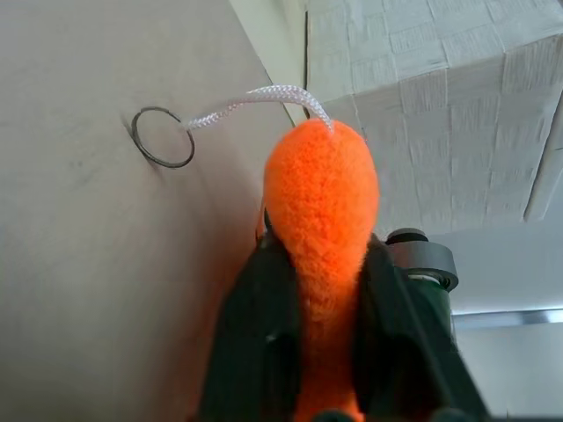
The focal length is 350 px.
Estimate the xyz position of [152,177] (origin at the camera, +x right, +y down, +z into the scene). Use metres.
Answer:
(-0.035, -0.010, 0.094)

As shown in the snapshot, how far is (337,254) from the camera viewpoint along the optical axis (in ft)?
0.220

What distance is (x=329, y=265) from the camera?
0.218 ft

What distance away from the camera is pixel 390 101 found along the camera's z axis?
0.245 meters

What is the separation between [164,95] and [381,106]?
0.184 metres

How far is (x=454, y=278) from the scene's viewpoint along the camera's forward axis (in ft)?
0.533

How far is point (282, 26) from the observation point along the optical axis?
232mm

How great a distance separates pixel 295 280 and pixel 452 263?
12.8 cm

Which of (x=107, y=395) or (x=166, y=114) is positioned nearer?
(x=107, y=395)

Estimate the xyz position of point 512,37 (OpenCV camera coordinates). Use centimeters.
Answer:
(14.5, -11.1, 21.5)

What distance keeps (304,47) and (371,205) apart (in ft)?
0.815

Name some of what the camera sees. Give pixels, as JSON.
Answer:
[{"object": "metal ring", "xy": [164, 138]}]

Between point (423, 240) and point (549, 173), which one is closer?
point (423, 240)

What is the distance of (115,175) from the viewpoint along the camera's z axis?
0.084 m

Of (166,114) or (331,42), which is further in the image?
(331,42)

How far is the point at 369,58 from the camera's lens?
0.823 feet

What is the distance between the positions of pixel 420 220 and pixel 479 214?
6.3cm

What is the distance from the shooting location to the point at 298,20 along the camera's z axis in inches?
10.88
